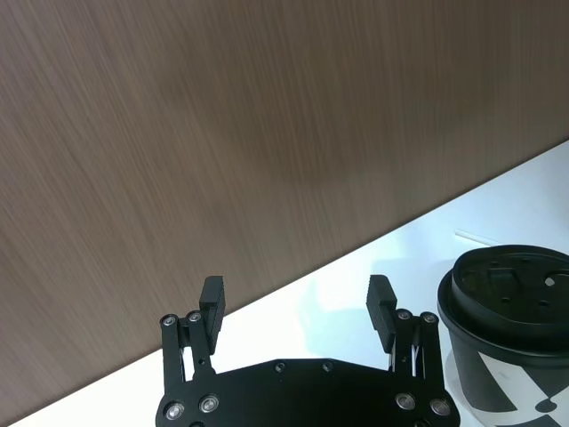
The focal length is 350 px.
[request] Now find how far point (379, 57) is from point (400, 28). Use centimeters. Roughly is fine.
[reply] 4 cm.
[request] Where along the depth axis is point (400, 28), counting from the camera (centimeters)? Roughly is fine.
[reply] 40 cm.
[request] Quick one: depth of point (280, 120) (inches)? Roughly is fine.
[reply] 15 in.
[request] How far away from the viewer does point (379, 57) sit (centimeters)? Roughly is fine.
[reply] 40 cm.
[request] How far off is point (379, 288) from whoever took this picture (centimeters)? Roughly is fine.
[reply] 17 cm.
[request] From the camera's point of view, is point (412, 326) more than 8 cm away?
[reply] Yes.
